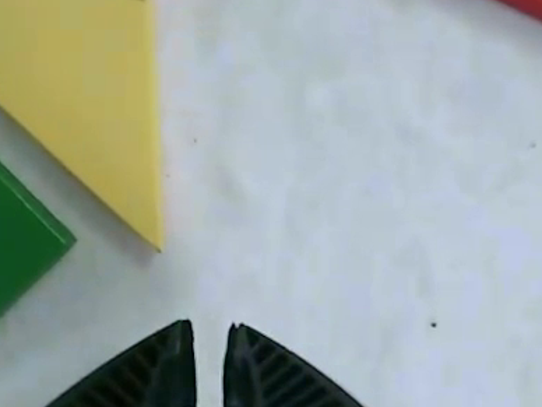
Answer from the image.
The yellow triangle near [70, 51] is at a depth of 5.0 inches.
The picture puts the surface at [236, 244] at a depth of 5.5 inches.
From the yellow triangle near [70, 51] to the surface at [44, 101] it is 0.4 inches.
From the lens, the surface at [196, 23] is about 5.3 inches away.
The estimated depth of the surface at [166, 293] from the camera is 5.5 inches.
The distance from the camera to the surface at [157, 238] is 5.1 inches.
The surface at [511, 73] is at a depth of 5.6 inches.
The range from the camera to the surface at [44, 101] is 5.0 inches.
